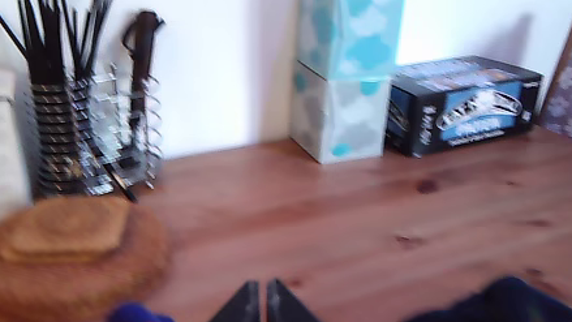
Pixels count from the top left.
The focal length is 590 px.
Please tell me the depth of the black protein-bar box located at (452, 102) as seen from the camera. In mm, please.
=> 823mm
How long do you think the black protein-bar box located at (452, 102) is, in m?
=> 0.236m
